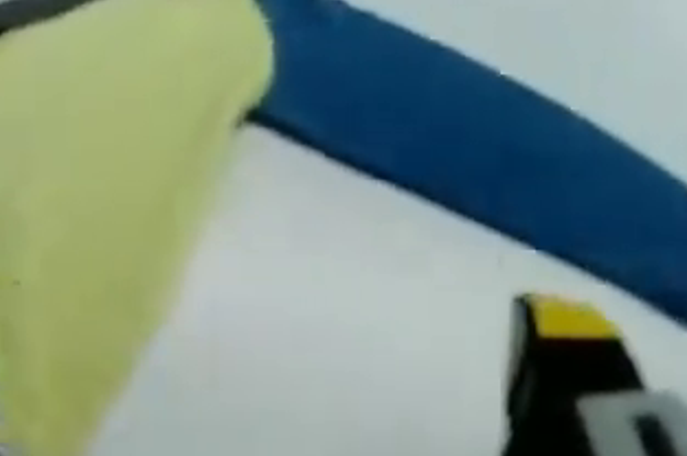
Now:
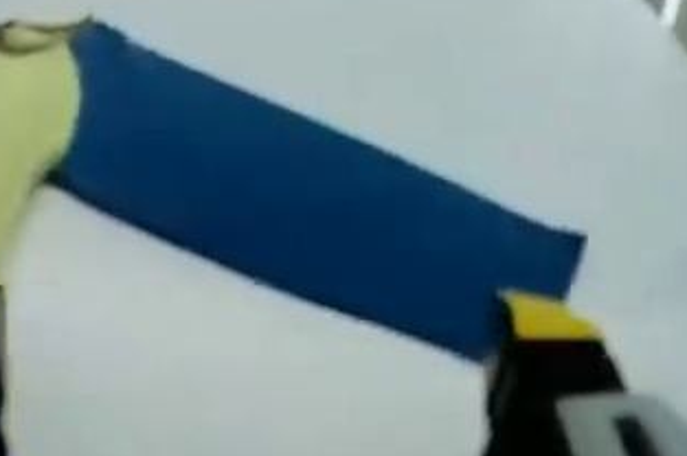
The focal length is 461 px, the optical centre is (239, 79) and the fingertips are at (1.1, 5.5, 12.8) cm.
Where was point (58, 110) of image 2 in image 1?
[246, 50]
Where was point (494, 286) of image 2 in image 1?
[663, 251]
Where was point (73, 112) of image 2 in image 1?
[266, 52]
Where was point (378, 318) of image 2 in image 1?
[587, 269]
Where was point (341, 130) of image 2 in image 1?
[539, 91]
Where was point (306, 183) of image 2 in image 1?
[516, 136]
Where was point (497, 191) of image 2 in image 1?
[665, 162]
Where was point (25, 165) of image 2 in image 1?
[214, 103]
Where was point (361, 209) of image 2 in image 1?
[564, 166]
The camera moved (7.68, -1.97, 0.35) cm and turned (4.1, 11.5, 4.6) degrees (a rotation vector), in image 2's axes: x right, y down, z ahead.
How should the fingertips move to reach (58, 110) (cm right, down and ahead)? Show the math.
In image 1: (246, 50)
Lens distortion: too large to triangulate
Depth ≈ 34.4 cm
Right of the camera ≈ -14.3 cm
Down from the camera ≈ 2.5 cm
Offset = (right, down, depth) − fingertips = (-14.3, 2.5, 34.4) − (1.1, 5.5, 12.8) = (-15.4, -3.0, 21.6) cm
Is that point where the fingertips would close? no
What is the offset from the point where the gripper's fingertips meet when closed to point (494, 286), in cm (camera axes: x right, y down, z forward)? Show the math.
In image 1: (663, 251)
Lens distortion: too large to triangulate
Depth ≈ 18.0 cm
Right of the camera ≈ 12.2 cm
Down from the camera ≈ 9.9 cm
Offset = (right, down, depth) − fingertips = (12.2, 9.9, 18.0) − (1.1, 5.5, 12.8) = (11.1, 4.4, 5.2) cm
Is that point where the fingertips would close? no
